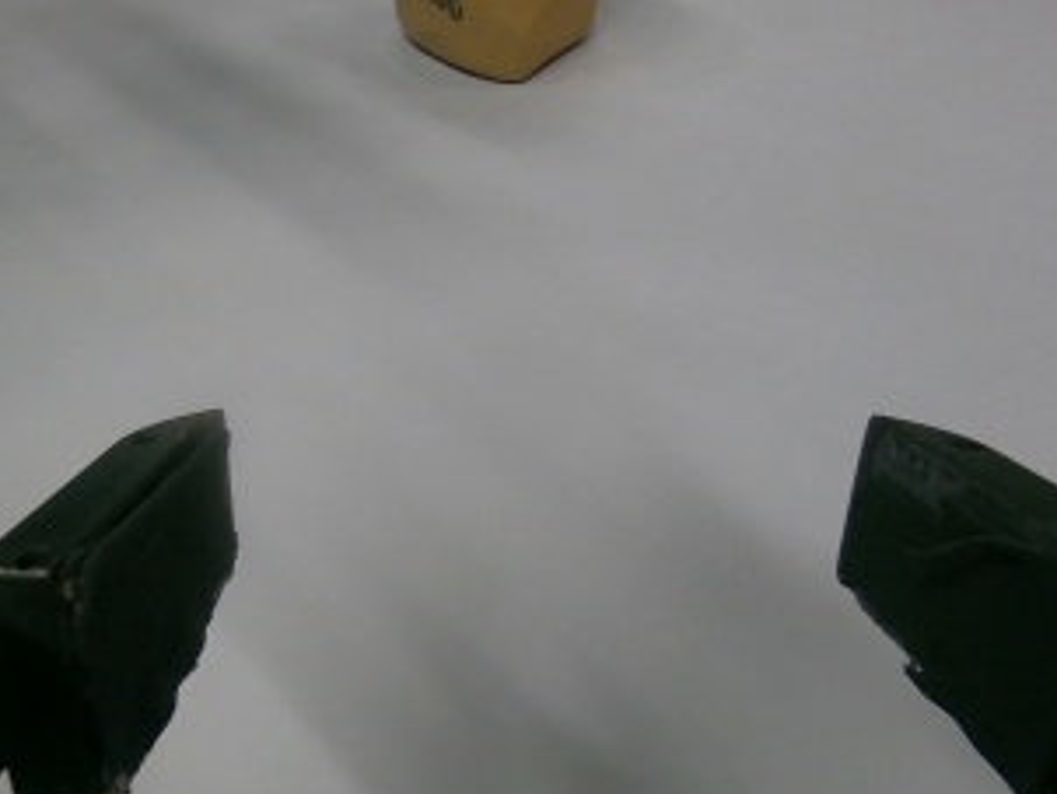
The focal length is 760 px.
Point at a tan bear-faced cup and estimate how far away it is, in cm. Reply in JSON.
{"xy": [495, 36], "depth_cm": 28.9}
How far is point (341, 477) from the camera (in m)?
0.209
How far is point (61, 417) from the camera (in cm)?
22.9
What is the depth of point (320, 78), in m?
0.320
